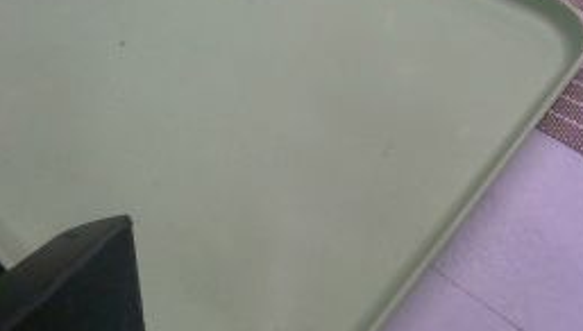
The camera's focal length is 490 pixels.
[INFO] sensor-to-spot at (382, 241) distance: 8 in
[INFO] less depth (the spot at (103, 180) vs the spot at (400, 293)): the spot at (400, 293)
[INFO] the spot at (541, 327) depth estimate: 7 in
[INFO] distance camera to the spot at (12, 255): 8 in
